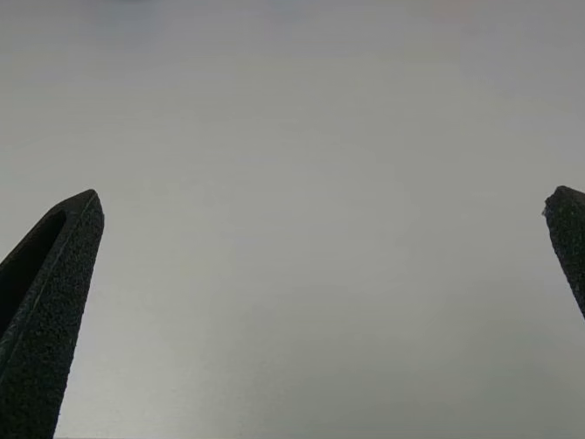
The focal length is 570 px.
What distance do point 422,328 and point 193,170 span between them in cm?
15.8

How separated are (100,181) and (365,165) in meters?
0.15

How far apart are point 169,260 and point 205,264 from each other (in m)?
0.02

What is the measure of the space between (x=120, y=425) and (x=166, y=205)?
12.5 cm

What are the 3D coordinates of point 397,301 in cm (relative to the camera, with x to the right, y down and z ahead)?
(4.8, 3.8, 26.1)

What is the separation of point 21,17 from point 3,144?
0.18m

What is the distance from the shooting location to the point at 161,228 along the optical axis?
11.56 inches

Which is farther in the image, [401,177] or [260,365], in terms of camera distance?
[401,177]

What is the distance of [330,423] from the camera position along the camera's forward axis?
0.718ft

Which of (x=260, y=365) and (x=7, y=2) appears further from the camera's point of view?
(x=7, y=2)

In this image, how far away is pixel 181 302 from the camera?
10.25 inches

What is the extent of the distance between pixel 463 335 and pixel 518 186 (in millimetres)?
110

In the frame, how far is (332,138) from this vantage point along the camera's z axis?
34.8cm

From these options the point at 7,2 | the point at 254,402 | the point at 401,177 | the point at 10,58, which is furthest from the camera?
the point at 7,2

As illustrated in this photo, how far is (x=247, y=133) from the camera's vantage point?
352 millimetres

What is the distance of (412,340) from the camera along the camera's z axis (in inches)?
9.65

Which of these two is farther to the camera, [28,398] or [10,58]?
[10,58]

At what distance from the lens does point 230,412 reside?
0.22 meters

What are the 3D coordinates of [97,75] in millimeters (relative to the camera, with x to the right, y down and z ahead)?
(-140, -103, 404)

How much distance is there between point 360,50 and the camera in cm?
42.6

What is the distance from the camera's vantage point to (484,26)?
45.3cm

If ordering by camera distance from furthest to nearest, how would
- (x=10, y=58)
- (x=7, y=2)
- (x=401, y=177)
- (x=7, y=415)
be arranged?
(x=7, y=2), (x=10, y=58), (x=401, y=177), (x=7, y=415)

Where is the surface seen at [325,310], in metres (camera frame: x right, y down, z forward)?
(0.015, 0.041, 0.257)
